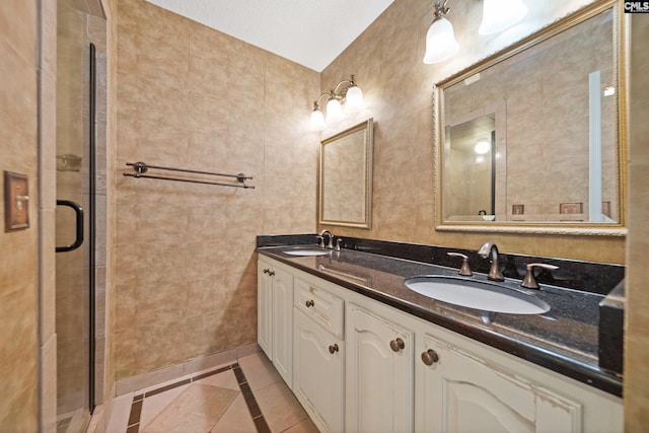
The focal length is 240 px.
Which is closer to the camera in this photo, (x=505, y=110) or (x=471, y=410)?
(x=471, y=410)

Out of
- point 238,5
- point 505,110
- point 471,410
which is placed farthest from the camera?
point 238,5

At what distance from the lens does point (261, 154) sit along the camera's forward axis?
6.22 ft

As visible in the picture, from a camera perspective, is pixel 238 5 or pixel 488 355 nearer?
pixel 488 355

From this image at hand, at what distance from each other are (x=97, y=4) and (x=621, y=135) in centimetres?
215

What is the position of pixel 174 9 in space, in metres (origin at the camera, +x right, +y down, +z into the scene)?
(-0.98, -1.36, 1.55)

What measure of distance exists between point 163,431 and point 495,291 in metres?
1.70

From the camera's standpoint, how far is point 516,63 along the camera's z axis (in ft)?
3.19

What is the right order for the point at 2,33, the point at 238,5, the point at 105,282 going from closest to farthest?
the point at 2,33 → the point at 105,282 → the point at 238,5

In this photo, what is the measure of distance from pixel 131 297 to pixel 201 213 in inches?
25.7

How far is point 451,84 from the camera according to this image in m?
1.19

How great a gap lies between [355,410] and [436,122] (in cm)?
136

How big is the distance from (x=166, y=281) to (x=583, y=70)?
7.47 ft

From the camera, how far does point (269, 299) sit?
5.33 feet

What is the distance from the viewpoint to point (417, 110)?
4.44 feet

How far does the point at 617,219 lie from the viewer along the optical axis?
0.75 meters

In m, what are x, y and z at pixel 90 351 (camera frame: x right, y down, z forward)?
(-1.15, 0.66, 1.16)

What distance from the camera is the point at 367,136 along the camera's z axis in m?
1.67

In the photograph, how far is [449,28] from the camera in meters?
1.11

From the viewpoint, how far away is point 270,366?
172 cm

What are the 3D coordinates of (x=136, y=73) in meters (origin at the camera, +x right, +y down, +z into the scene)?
(-1.17, -0.89, 1.47)

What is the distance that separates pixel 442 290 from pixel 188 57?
2.11 metres
